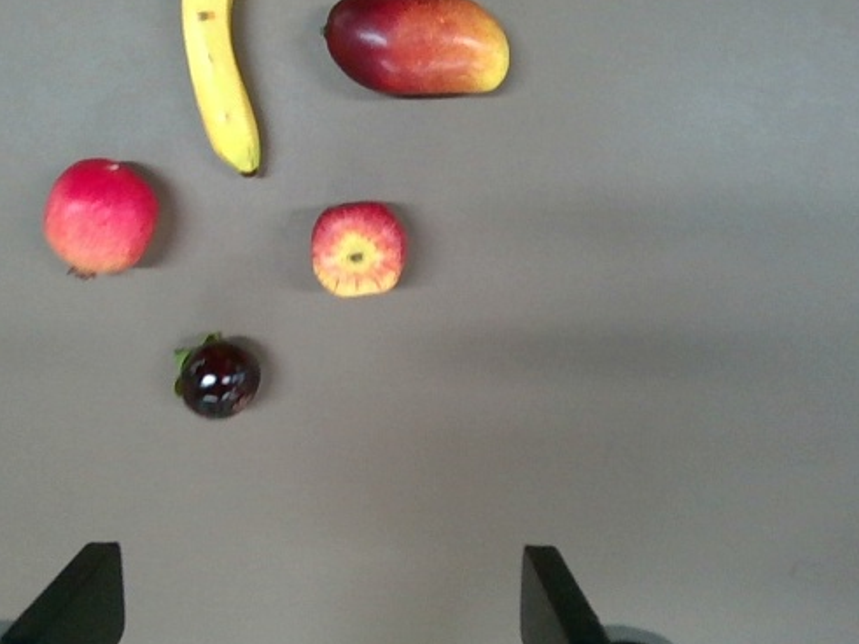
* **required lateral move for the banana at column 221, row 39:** Left.
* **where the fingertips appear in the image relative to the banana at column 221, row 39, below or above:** Below.
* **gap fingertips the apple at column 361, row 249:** 307 mm.
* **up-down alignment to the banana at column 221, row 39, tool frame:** 225 mm up.
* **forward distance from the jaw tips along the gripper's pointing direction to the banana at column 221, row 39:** 304 mm.
